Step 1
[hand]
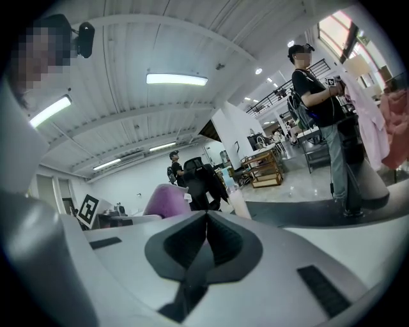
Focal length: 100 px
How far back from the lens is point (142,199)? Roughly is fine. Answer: 4.0 m.
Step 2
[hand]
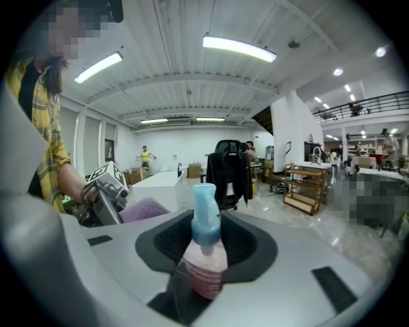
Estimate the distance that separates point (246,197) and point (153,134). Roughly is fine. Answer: 5.5 m.
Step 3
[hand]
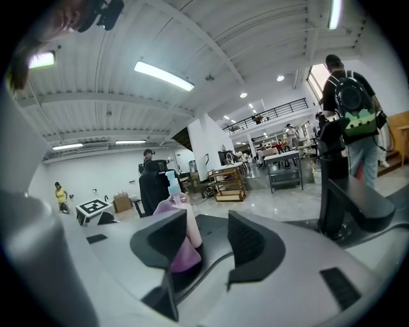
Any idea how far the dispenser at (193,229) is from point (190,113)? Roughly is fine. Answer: 3.5 m.
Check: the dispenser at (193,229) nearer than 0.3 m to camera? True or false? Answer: True.
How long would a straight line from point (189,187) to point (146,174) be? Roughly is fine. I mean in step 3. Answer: 2.9 m.
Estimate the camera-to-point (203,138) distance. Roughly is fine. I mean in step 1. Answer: 5.3 m.
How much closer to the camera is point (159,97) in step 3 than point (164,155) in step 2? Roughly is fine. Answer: 2.9 m.
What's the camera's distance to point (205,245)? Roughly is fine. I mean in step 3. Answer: 0.2 m.
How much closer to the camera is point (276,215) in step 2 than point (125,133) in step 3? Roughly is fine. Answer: 1.6 m.
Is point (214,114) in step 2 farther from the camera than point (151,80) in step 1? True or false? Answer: True.
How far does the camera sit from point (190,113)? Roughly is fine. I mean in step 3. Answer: 3.1 m.
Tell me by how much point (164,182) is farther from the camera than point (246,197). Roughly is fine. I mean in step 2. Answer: 0.4 m.
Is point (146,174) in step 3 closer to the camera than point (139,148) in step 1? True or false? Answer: True.
